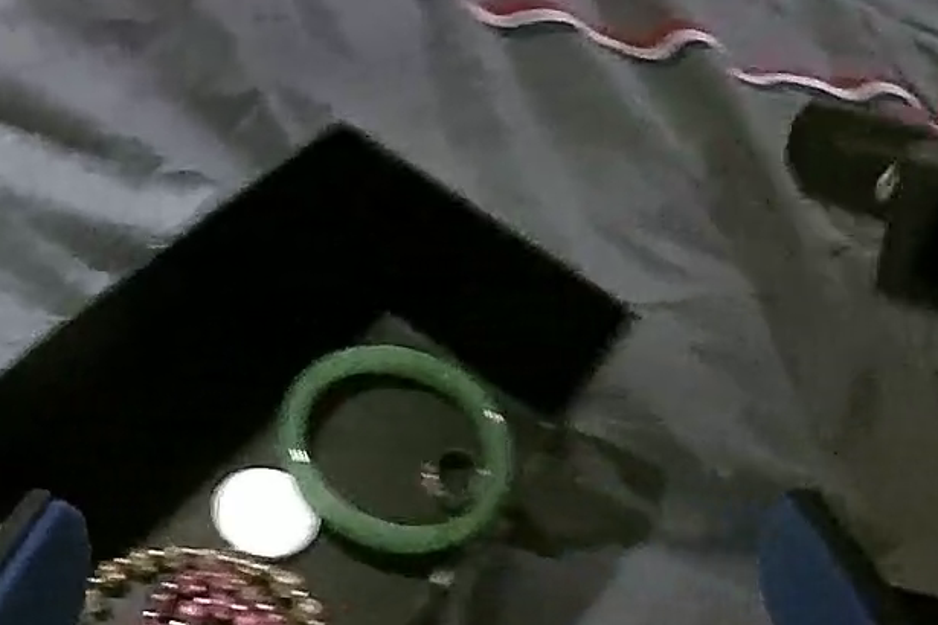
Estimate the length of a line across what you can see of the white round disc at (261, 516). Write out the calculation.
Physical size ≈ 3.1 cm
Edges: (233, 474), (288, 557)
Size in pixels = √((288 − 233)² + (557 − 474)²) = 100 px
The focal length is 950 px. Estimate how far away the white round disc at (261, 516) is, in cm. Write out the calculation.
Distance = focal length × physical size ÷ size in pixels = 950 × 3.1 ÷ 100 = 29.4 cm
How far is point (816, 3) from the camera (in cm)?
52.9
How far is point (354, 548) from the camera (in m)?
0.28
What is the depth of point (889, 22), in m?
0.53
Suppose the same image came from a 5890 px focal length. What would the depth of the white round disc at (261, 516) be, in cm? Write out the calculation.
Distance = focal length × physical size ÷ size in pixels = 5890 × 3.1 ÷ 100 = 182.6 cm
